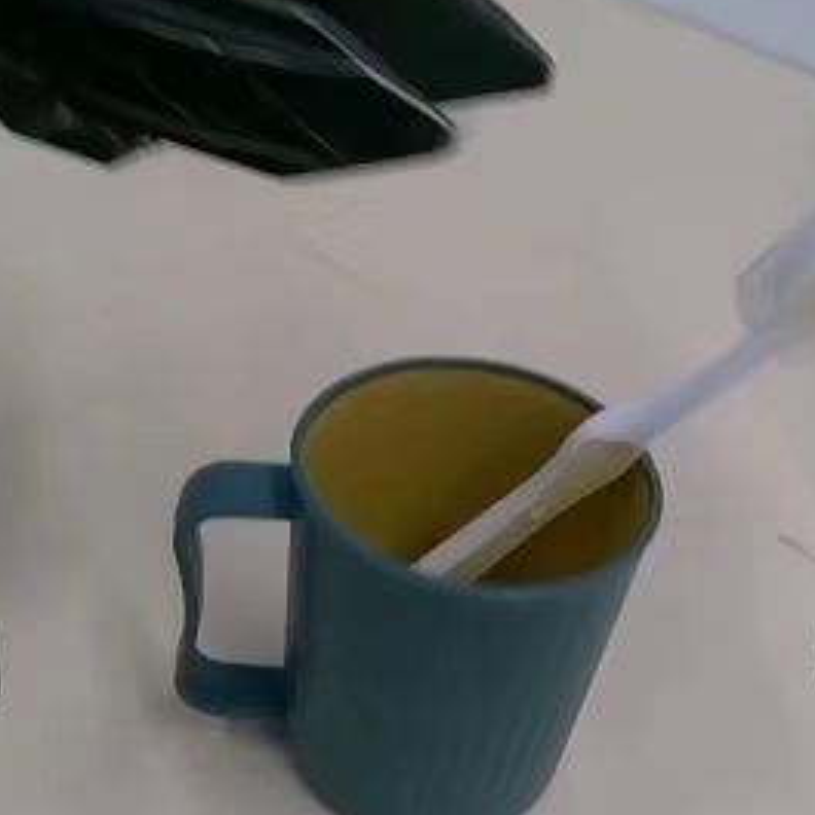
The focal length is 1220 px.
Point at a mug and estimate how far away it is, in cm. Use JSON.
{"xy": [427, 696], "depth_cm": 24.9}
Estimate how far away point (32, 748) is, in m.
0.30
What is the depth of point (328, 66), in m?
0.20
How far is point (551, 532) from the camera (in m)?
0.28
